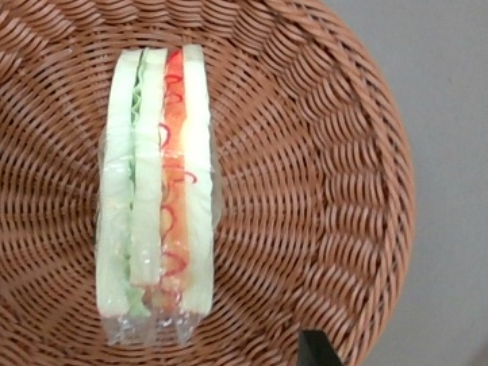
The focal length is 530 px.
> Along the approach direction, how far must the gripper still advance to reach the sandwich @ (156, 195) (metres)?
0.068
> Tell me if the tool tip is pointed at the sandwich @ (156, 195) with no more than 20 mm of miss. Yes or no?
no
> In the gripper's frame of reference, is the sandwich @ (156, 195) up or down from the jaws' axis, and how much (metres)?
up 0.031
